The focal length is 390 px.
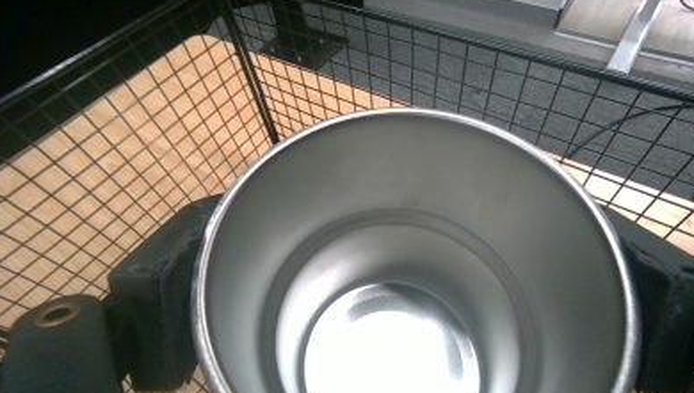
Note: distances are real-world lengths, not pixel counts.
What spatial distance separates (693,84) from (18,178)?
161.3 cm

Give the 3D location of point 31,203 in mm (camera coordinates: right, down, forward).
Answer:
(-288, 6, 358)

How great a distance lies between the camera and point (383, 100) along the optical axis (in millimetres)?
383

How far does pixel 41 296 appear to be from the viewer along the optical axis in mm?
305

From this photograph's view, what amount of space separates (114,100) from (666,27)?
5.565 feet

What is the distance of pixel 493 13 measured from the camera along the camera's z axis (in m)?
1.504

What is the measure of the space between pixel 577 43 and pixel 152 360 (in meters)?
1.656

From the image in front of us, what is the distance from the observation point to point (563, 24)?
141.1 cm

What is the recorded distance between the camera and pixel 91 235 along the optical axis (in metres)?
0.344

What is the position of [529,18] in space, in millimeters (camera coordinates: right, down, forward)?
(696, -679, 1439)

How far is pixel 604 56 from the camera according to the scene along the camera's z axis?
1296mm

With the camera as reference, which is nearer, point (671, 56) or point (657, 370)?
point (657, 370)

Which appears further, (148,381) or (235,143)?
(235,143)

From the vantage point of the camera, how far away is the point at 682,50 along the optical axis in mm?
1232

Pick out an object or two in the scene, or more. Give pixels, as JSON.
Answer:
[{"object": "wire basket", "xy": [114, 157]}, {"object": "steel cup", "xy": [417, 264]}]

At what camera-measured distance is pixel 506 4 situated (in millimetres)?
1455

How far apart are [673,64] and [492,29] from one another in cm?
61.4

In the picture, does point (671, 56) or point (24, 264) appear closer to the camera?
point (24, 264)
